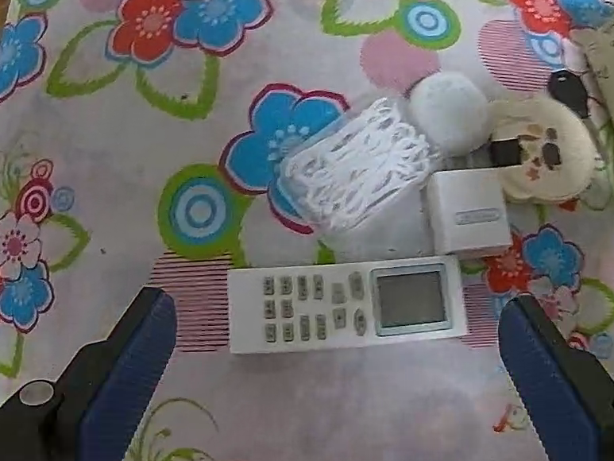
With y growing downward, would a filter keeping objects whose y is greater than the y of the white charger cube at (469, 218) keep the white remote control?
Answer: Yes
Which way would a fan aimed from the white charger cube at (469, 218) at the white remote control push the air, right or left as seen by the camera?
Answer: Left
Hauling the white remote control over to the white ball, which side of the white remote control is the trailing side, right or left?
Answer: Left
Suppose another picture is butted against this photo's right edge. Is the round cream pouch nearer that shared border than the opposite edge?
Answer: Yes
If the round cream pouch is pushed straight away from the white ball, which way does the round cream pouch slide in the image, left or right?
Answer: Right
